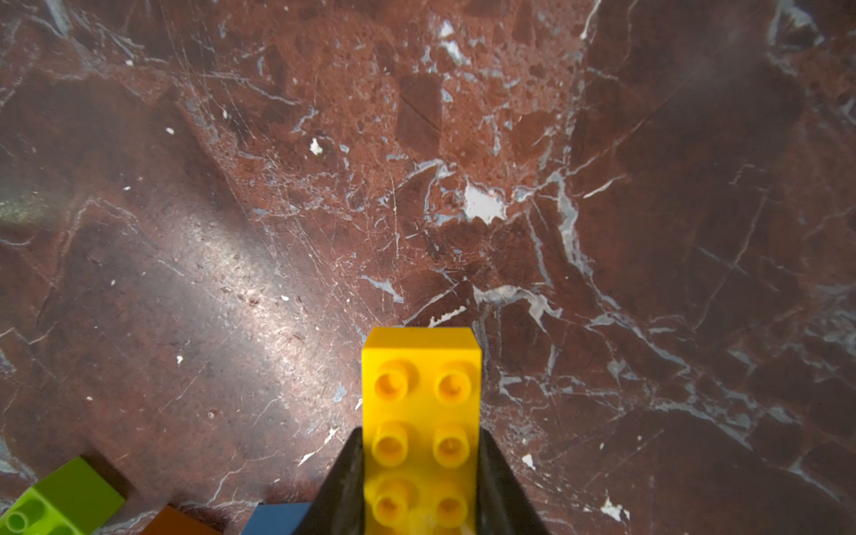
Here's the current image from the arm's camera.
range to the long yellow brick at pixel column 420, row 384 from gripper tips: 25 millimetres.
